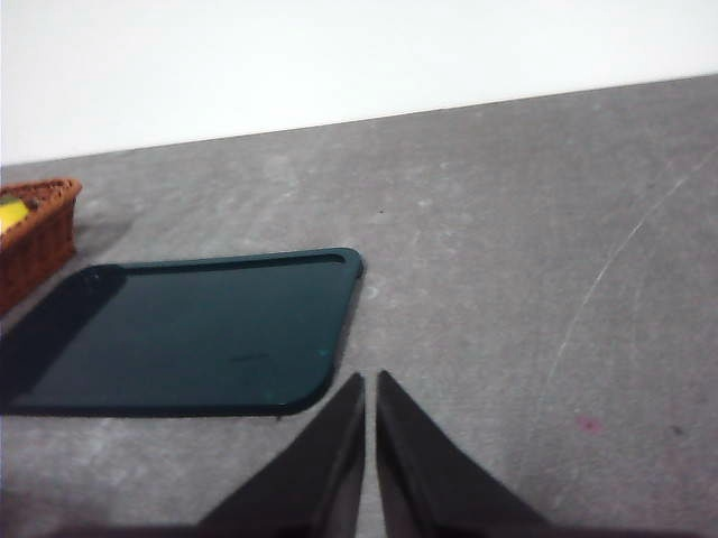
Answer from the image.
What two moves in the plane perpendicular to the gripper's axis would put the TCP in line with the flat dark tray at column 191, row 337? Go 12.2 centimetres left and 10.0 centimetres down.
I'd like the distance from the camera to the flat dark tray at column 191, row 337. About 35.0 centimetres.
